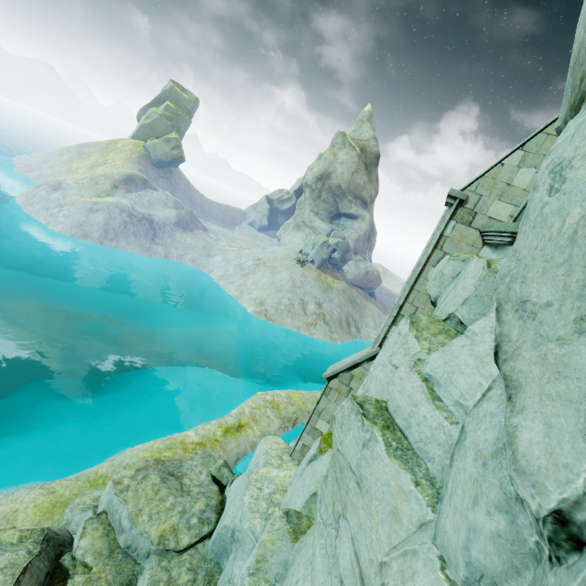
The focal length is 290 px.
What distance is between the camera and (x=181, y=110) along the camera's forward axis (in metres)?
61.4

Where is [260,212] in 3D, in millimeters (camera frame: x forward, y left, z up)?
(66625, 7391, 18218)

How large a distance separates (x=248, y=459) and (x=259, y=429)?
186 centimetres

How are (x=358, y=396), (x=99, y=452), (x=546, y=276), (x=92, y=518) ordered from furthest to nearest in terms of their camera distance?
(x=99, y=452) > (x=92, y=518) > (x=358, y=396) > (x=546, y=276)

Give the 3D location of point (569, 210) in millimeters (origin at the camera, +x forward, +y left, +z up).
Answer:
(886, -837, 250)

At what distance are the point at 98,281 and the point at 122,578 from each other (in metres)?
31.7

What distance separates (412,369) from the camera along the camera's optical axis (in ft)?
9.09

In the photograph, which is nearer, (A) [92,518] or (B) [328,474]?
(B) [328,474]

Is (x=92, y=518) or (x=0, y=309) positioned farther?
(x=0, y=309)

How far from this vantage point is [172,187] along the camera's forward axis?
6025cm

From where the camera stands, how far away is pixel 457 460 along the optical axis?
1.34 meters

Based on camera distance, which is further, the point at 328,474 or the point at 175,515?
the point at 175,515

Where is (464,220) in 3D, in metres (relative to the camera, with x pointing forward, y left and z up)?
(7.68, -4.50, 1.91)

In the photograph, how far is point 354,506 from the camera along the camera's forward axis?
250 cm

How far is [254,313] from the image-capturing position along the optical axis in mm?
35000

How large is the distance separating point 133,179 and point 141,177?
1.54 meters

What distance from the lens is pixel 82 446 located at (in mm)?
14484

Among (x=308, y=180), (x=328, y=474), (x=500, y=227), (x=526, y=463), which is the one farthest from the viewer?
(x=308, y=180)

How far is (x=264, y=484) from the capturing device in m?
8.27

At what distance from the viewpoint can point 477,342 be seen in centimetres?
233

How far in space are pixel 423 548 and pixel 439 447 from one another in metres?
0.89

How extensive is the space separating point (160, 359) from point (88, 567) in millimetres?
22578

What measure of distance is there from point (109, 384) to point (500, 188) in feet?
84.9
